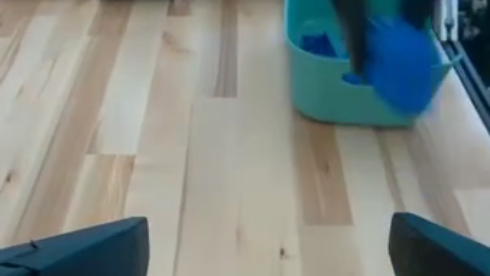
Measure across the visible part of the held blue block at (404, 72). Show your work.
Real size ≈ 5.2 cm
Edge pixels: (402, 112), (407, 22)
Size in pixels = √((407 - 402)² + (112 - 22)²) = 90 px
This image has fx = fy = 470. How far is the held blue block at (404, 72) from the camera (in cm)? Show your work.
Depth = focal length × real size / size in pixels = 470 × 5.2 / 90 = 27.2 cm
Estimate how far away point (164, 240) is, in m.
0.35
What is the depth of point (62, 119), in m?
0.44
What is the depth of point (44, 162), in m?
0.40
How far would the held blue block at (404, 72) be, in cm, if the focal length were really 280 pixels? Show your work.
Depth = focal length × real size / size in pixels = 280 × 5.2 / 90 = 16.2 cm
